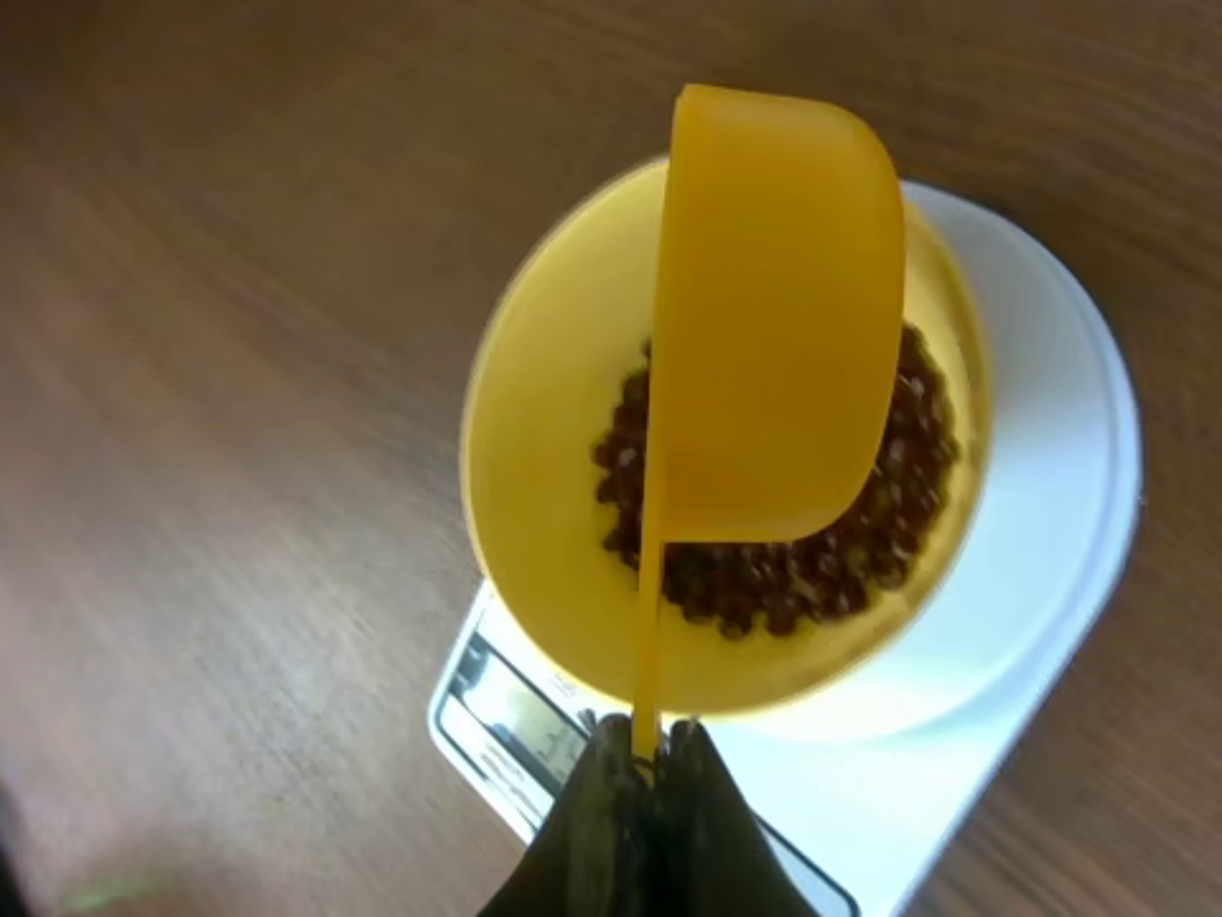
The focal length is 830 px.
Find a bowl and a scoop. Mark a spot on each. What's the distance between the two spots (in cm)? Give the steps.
Bowl: at (571, 327), depth ≈ 21.0 cm
Scoop: at (780, 243), depth ≈ 9.4 cm
Offset in the image plane ≈ 3.7 cm
Depth offset = 21.0 − 9.4 = 11.6 cm
Straight-line distance = √(offset in the image plane² + depth offset²) = √(3.7² + 11.6²) = 12.2 cm
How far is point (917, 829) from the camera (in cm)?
19.2
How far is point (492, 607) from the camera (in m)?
0.265
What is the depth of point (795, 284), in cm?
9.4
